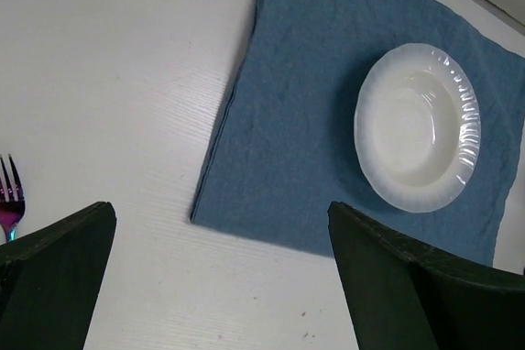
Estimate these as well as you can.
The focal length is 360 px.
[request] Does the fork lie on the left-hand or right-hand side of the gripper?
[reply] left
[request] Exercise: find the lateral displacement from the fingertips to the placemat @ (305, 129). (Unit: millimeters)
[reply] 90 mm to the right
[request] camera to the fork distance pls
(Unit: millimeters)
[reply] about 313 mm
[request] Where along the depth axis is the placemat, counting from the camera? (Unit: millimeters)
[reply] about 421 mm
